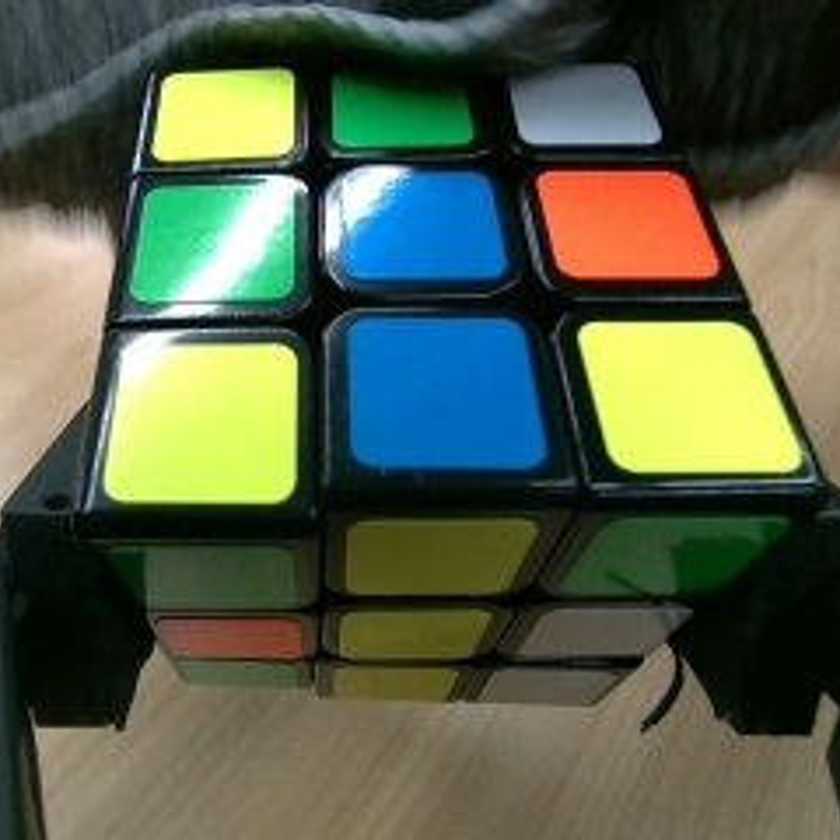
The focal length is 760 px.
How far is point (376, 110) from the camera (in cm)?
8.7
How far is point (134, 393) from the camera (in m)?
0.070
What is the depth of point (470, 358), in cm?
7.1
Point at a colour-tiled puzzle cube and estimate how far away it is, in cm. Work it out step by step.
Position in the image: (446, 453)
Endpoints: (96, 385), (782, 385)
Span in pixels = 782 − 96 = 686 px
True span ≈ 6.3 cm
Depth = focal length × true span ÷ span in pixels = 760 × 6.3 ÷ 686 = 7.0 cm
